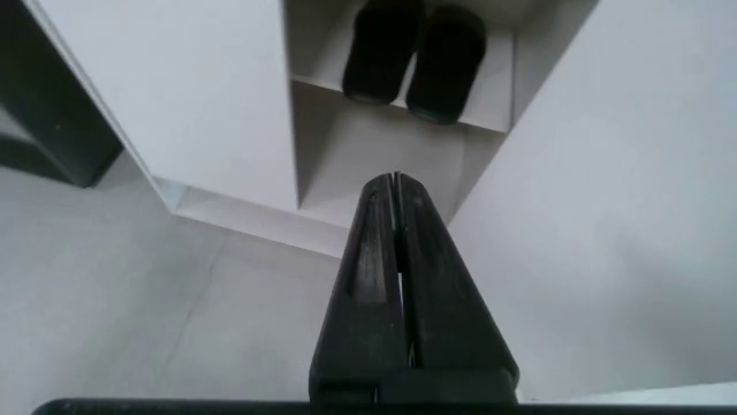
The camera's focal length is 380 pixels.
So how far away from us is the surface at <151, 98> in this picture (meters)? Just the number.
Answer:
0.544
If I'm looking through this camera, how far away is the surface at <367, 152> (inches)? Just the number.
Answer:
31.8
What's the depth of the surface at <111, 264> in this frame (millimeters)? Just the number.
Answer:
790
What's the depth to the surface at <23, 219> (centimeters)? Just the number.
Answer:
81.6
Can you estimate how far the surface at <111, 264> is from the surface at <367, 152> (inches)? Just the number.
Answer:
23.2
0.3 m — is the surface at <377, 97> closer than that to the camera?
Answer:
no
